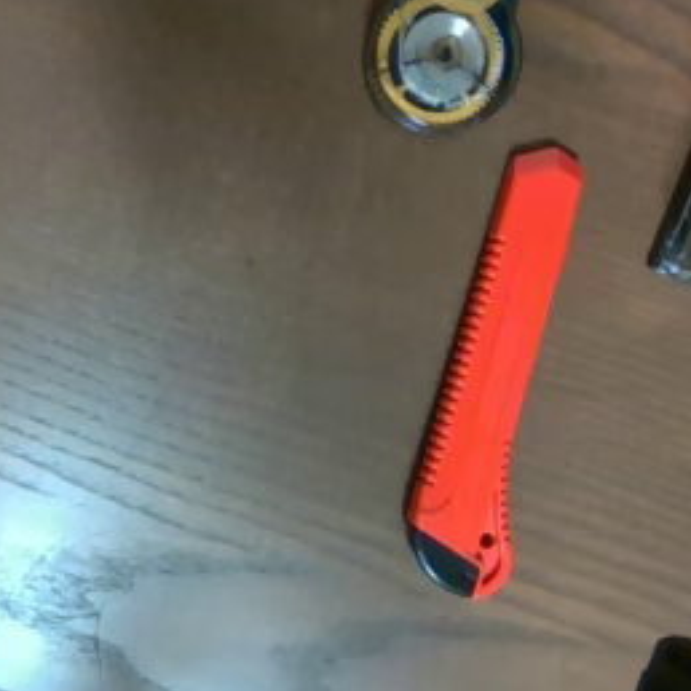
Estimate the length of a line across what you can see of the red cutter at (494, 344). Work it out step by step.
Real span ≈ 14.5 cm
Endpoints: (449, 590), (531, 150)
Apparent span = sqrt((531 - 449)^2 + (590 - 150)^2) = 448 px
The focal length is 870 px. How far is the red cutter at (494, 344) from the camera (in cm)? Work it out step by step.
Depth = focal length * real span / apparent span = 870 * 14.5 / 448 = 28.2 cm
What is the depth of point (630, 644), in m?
0.310
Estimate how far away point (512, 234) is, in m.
0.276
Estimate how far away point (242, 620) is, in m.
0.300
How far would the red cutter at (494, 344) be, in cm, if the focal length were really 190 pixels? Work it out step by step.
Depth = focal length * real span / apparent span = 190 * 14.5 / 448 = 6.1 cm
